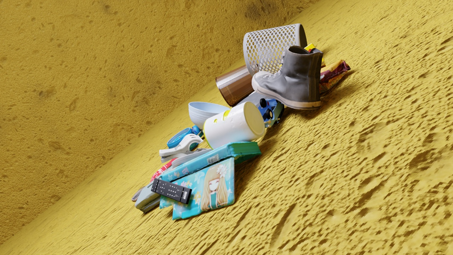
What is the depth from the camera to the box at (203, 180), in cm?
66.6
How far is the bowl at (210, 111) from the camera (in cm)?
109.2
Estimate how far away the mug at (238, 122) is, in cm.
69.0
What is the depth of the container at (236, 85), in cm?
127.8
